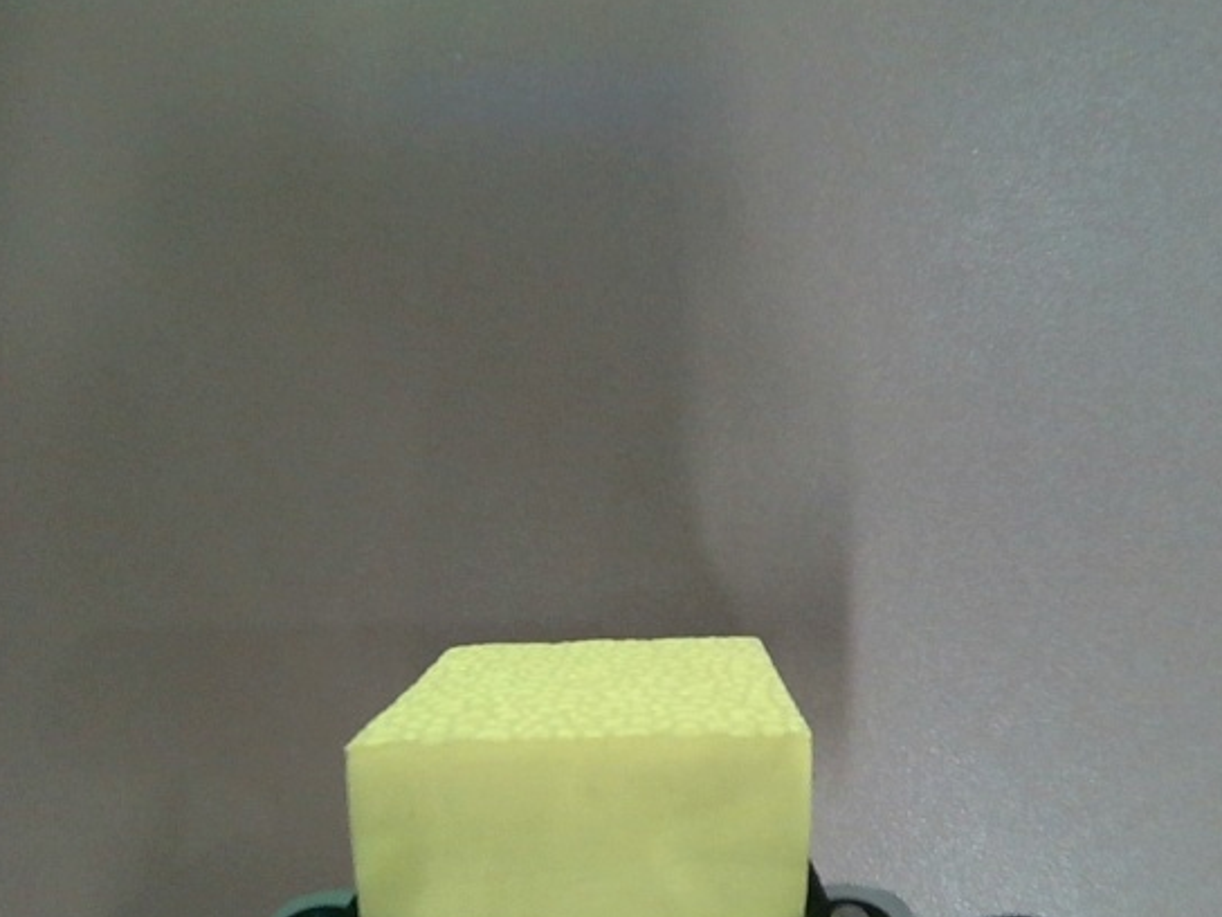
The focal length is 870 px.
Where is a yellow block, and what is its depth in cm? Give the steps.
Location: (582, 814)
Opposite edges: (353, 845), (807, 845)
Apparent size = 807 - 353 = 454 px
Physical size: about 5.6 cm
Depth = focal length * physical size / apparent size = 870 * 5.6 / 454 = 10.7 cm
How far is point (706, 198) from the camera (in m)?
0.190
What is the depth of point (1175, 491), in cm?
17.7
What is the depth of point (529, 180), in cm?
19.4
